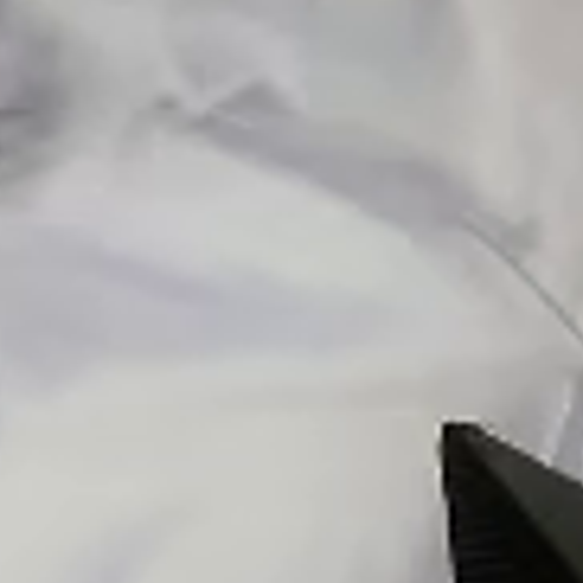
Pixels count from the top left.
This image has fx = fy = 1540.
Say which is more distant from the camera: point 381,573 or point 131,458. point 381,573
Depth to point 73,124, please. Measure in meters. ~0.19m
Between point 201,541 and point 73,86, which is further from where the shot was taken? point 201,541
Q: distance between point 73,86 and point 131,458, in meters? ~0.07m
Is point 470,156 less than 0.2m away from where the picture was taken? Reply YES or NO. NO
